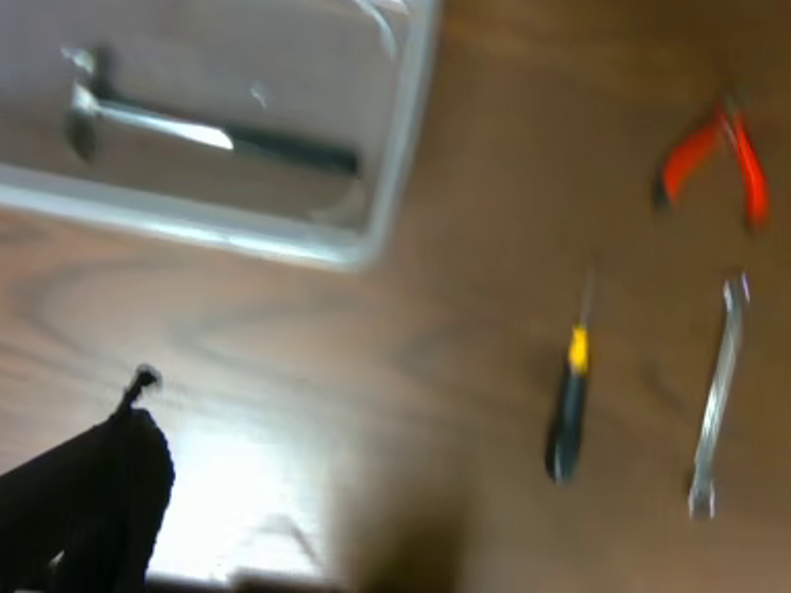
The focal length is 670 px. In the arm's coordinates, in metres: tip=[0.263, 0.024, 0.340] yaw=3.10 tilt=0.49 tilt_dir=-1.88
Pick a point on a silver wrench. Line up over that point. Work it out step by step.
Silver wrench: pixel (734, 286)
Going straight down, the gripper lands at: (410, 293)
Error right in the image ~ 0.229 m
Error up in the image ~ 0.006 m
Image right, in the arm's axes = (cos(yaw), sin(yaw)) = (cos(3.10), sin(3.10)) = (-0.999, 0.042)
Image up, in the arm's axes = (-sin(yaw), cos(yaw)) = (-0.042, -0.999)
Move = error right * image right + error up * image up = 0.229 * (-0.999, 0.042) + 0.006 * (-0.042, -0.999) = (-0.229, 0.004) m
Target = tip + move = (0.263, 0.024) + (-0.229, 0.004) = (0.034, 0.028) m
Distance to move = sqrt((-0.229)**2 + 0.004**2) = 0.229 m
Lined up to begin with (within 0.02 m)? 0.229 >= 0.02, so no
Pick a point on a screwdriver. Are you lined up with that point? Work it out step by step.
Screwdriver: pixel (564, 428)
Going straight down, the gripper lands at: (410, 293)
Error right in the image ~ 0.105 m
Error up in the image ~ -0.091 m
Image right, in the arm's axes = (cos(yaw), sin(yaw)) = (cos(3.10), sin(3.10)) = (-0.999, 0.042)
Image up, in the arm's axes = (-sin(yaw), cos(yaw)) = (-0.042, -0.999)
Move = error right * image right + error up * image up = 0.105 * (-0.999, 0.042) + (-0.091) * (-0.042, -0.999) = (-0.101, 0.095) m
Target = tip + move = (0.263, 0.024) + (-0.101, 0.095) = (0.162, 0.119) m
Distance to move = sqrt((-0.101)**2 + 0.095**2) = 0.139 m
Lined up (within 0.02 m)? 0.139 >= 0.02, so no
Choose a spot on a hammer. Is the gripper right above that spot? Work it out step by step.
Hammer: pixel (98, 106)
Going straight down, the gripper lands at: (410, 293)
Error right in the image ~ -0.199 m
Error up in the image ~ 0.117 m
Image right, in the arm's axes = (cos(yaw), sin(yaw)) = (cos(3.10), sin(3.10)) = (-0.999, 0.042)
Image up, in the arm's axes = (-sin(yaw), cos(yaw)) = (-0.042, -0.999)
Move = error right * image right + error up * image up = -0.199 * (-0.999, 0.042) + 0.117 * (-0.042, -0.999) = (0.194, -0.125) m
Target = tip + move = (0.263, 0.024) + (0.194, -0.125) = (0.457, -0.101) m
Distance to move = sqrt(0.194**2 + (-0.125)**2) = 0.231 m
Lined up (within 0.02 m)? 0.231 >= 0.02, so no
